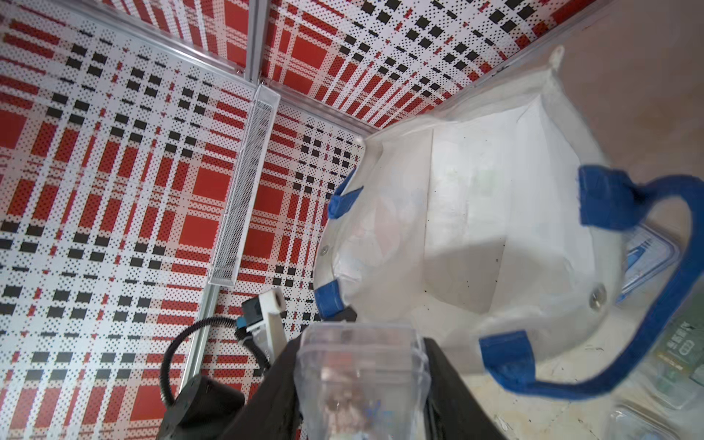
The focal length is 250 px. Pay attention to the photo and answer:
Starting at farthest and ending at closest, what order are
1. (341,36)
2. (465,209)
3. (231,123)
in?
(231,123) > (341,36) > (465,209)

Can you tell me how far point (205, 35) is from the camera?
57.3 cm

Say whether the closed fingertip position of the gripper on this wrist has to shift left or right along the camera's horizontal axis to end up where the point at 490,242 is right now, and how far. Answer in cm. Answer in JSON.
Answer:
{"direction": "right", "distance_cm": 17.9}

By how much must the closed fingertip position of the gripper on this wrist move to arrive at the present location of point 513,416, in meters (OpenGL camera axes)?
(0.220, -0.202, -0.240)

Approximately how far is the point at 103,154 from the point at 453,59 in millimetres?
788

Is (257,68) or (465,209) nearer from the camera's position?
(465,209)

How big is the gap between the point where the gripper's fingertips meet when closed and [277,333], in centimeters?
24.3

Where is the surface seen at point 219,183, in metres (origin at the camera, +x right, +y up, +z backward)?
(-0.342, 0.082, -0.635)

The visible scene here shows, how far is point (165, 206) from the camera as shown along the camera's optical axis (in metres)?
0.582

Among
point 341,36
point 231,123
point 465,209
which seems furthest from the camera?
point 231,123

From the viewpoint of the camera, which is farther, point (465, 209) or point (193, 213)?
point (193, 213)

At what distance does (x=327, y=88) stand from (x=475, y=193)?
0.512 meters

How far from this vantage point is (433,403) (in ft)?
0.241

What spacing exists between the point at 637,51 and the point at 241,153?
0.735 meters

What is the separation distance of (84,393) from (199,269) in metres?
0.293

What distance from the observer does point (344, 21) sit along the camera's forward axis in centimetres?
48.7

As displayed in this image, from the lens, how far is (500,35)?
464 mm

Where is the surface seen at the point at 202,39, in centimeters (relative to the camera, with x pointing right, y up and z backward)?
(-35.6, 39.6, -58.7)

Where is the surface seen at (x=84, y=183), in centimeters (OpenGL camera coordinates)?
(-57.0, 6.7, -52.4)

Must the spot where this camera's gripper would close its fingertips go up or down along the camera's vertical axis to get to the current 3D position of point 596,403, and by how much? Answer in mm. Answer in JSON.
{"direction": "down", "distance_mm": 139}

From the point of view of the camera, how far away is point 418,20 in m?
0.464

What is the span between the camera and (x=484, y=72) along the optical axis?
0.545 metres

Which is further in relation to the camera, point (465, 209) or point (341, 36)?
point (341, 36)

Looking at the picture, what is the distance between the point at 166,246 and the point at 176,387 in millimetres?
301

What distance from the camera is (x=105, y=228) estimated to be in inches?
21.00

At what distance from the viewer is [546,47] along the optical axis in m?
0.418

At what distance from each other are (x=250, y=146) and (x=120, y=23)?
356 millimetres
